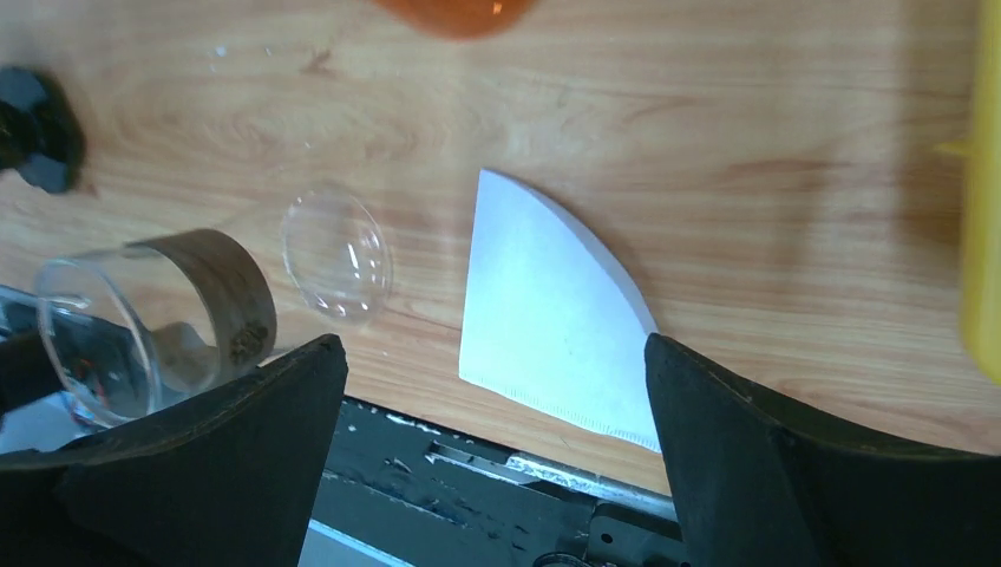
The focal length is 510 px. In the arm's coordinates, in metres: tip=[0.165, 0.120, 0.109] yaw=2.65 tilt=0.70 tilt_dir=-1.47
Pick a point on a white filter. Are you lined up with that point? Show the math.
White filter: pixel (549, 319)
Where the gripper would land, going straight down: (572, 261)
Error right in the picture ≈ -0.010 m
Error up in the picture ≈ -0.030 m
Picture right, in the arm's axes = (cos(yaw), sin(yaw)) = (cos(2.65), sin(2.65)) = (-0.882, 0.472)
Picture up, in the arm's axes = (-sin(yaw), cos(yaw)) = (-0.472, -0.882)
Move = error right × picture right + error up × picture up = -0.010 × (-0.882, 0.472) + (-0.030) × (-0.472, -0.882) = (0.023, 0.022) m
Goal = tip + move = (0.165, 0.120) + (0.023, 0.022) = (0.188, 0.142) m
Distance to move = √(0.023² + 0.022²) = 0.032 m
Lined up (within 0.02 m)? 0.032 ≥ 0.02, so no
